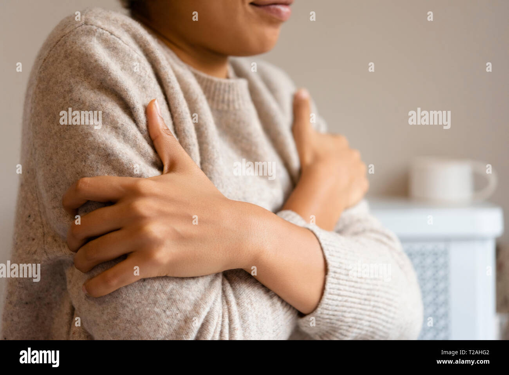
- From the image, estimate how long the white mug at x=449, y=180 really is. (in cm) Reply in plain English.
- Looks like 12.5 centimeters.
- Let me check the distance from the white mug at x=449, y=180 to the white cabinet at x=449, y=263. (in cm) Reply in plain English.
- Around 13.4 centimeters, point to point.
